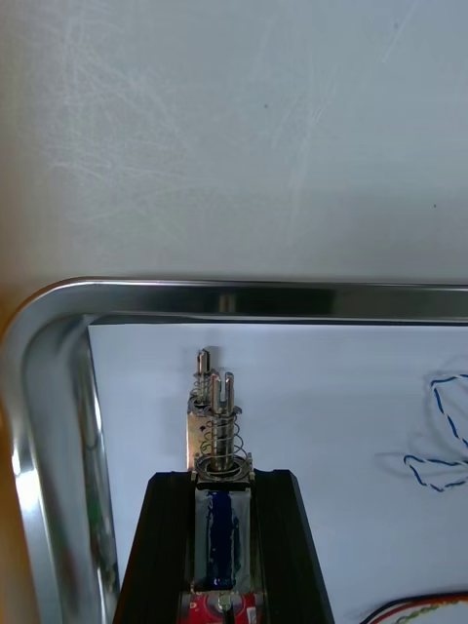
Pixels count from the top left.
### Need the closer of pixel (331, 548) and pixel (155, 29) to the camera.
Pixel (155, 29).

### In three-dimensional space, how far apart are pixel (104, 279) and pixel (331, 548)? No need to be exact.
0.17 meters.

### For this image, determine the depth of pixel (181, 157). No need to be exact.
0.14 meters.

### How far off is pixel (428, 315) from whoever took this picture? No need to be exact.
0.13 meters.

